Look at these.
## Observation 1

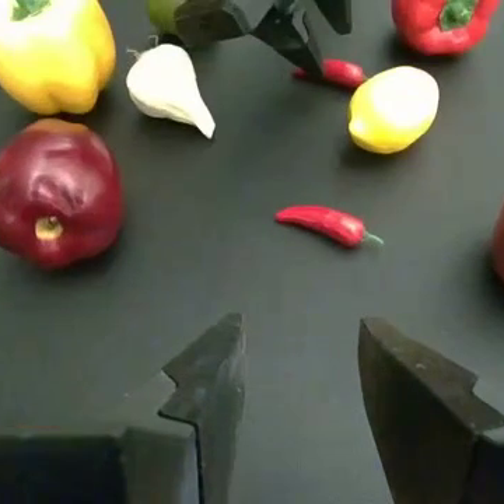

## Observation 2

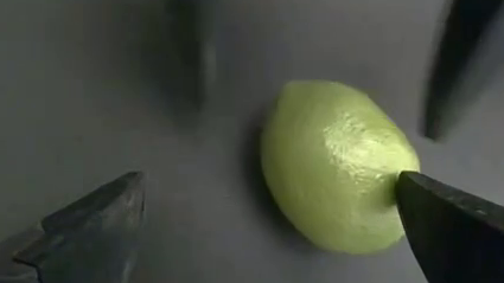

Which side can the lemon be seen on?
Right

